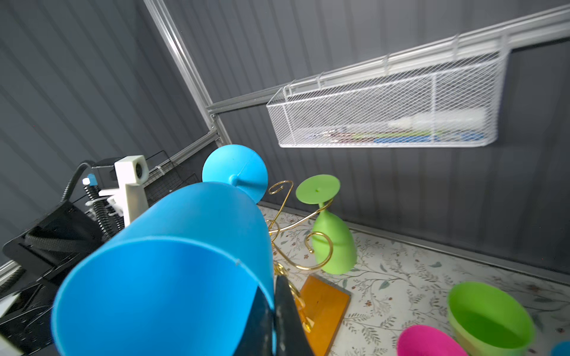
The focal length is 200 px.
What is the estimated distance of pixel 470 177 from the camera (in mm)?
421

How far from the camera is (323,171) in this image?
66.6cm

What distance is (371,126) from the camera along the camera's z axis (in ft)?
1.308

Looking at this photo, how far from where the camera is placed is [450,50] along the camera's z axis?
318 mm

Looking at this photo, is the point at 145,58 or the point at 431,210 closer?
the point at 431,210

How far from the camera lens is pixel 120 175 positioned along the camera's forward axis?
0.240 metres

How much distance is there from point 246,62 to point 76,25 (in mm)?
468

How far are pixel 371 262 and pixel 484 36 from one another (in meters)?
0.501

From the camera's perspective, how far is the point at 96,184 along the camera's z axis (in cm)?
24.9

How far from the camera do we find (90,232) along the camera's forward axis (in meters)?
0.256

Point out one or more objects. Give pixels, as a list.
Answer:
- bowl (172,252)

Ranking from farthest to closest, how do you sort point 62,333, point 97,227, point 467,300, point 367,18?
point 367,18 → point 467,300 → point 97,227 → point 62,333

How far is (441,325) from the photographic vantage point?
0.407 m

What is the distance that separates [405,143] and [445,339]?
0.268 meters

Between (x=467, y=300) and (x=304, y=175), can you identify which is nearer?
(x=467, y=300)

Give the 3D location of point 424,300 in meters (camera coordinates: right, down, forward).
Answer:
(0.337, 0.268, 0.449)

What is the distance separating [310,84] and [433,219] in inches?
18.12

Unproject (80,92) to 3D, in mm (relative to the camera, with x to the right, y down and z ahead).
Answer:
(-547, -217, 564)
